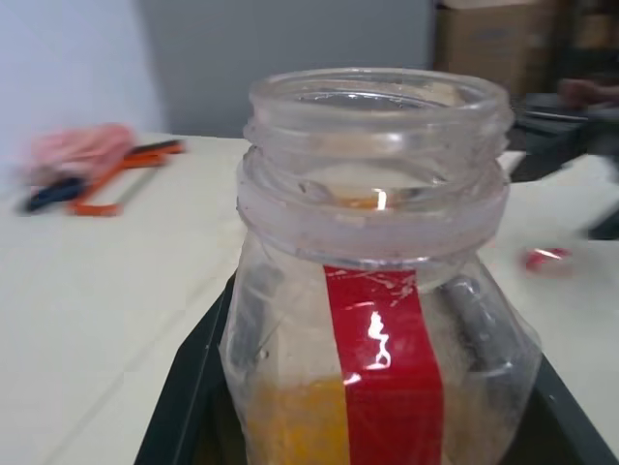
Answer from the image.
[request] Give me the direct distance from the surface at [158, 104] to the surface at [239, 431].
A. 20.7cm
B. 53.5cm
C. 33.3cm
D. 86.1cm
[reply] D
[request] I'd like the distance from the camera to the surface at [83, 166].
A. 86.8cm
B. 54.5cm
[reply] B
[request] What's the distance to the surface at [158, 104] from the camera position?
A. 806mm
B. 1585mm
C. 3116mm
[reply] A
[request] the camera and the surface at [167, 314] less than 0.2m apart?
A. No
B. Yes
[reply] A
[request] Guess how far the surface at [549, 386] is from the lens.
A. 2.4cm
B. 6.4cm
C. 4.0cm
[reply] B
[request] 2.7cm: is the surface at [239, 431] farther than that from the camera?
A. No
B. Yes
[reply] B
